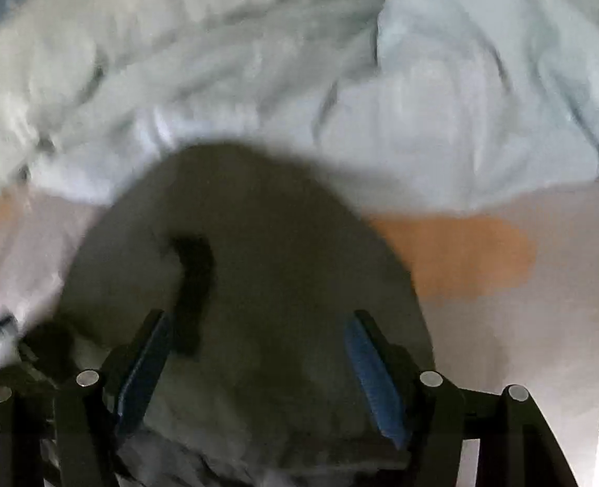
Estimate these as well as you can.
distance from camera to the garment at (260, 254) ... 0.181 meters.
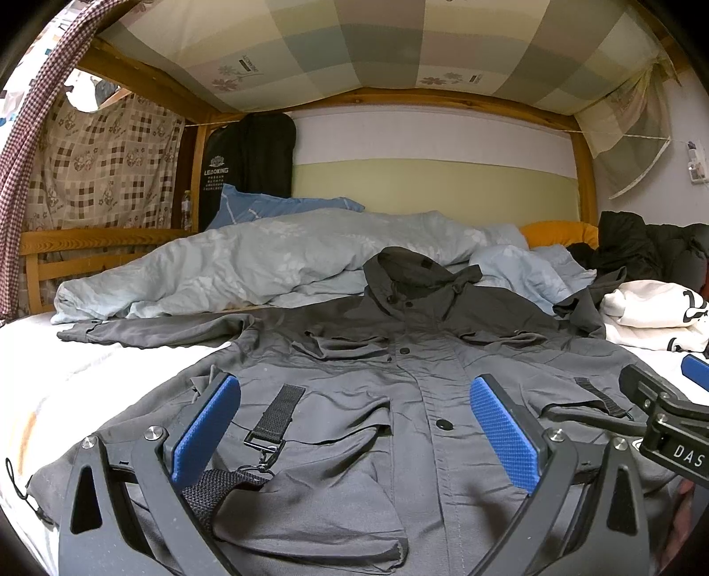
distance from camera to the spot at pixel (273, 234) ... 0.764 meters.
